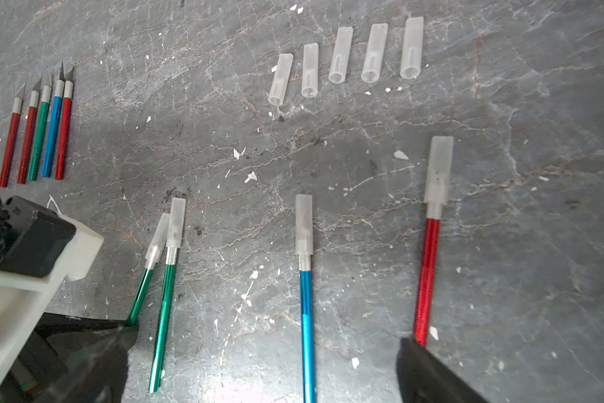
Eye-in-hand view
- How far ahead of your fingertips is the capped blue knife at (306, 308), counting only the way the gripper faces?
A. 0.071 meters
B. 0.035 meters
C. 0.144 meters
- A
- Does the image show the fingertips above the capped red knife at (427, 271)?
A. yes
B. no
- B
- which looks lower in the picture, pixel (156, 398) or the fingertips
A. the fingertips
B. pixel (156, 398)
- B
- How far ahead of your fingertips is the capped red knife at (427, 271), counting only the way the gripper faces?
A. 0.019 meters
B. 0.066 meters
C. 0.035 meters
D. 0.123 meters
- B
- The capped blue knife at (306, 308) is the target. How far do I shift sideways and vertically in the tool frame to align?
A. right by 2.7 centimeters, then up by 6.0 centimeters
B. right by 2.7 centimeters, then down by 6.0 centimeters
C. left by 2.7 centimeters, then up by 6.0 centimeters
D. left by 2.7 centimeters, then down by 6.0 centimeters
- B
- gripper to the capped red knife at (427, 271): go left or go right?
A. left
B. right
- B
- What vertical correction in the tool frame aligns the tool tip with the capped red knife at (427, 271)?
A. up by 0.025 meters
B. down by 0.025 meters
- B
